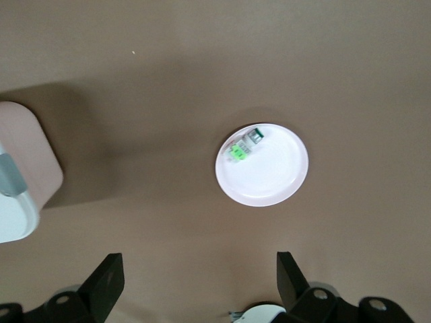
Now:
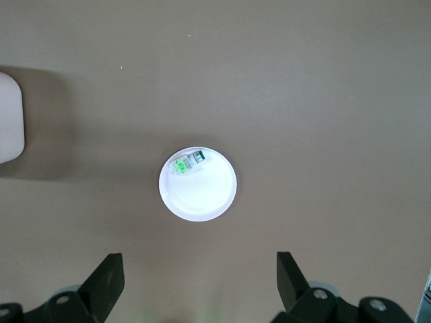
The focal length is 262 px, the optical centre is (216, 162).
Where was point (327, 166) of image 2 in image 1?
[422, 105]
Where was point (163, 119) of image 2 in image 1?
[202, 102]
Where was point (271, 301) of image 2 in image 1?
[363, 263]
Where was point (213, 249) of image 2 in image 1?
[291, 228]
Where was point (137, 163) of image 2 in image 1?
[185, 159]
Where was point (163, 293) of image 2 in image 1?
[247, 276]
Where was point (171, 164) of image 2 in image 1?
[225, 152]
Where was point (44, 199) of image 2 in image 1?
[102, 218]
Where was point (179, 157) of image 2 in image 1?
[233, 142]
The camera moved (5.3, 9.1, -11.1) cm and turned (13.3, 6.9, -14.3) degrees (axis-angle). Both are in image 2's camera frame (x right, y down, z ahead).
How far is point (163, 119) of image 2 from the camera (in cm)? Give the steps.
In image 1: (202, 102)
Lens distortion: small
Corrected for the turn = (202, 102) rotated by (-13.3, -6.9, 14.3) degrees = (179, 158)
Parallax in y = 158 - 119 = 39 px
Pixels from centre = 158 - 162 = -4 px
Depth = (focal length · move down - pixels from centre · move ahead) / parallax = (262 · 9.1 - (-4) · (-11.1)) / 39 = (2384.2 - 44.4) / 39 = 2339.8 / 39 = 60.0 cm
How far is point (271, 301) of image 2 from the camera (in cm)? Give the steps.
In image 1: (363, 263)
Lens distortion: small
Corrected for the turn = (363, 263) rotated by (-13.3, -6.9, 14.3) degrees = (302, 366)
Parallax in y = 366 - 301 = 65 px
Pixels from centre = 366 - 162 = 204 px
Depth = (focal length · move down - pixels from centre · move ahead) / parallax = (262 · 9.1 - 204 · (-11.1)) / 65 = (2384.2 - (-2264.4)) / 65 = 4648.6 / 65 = 71.5 cm
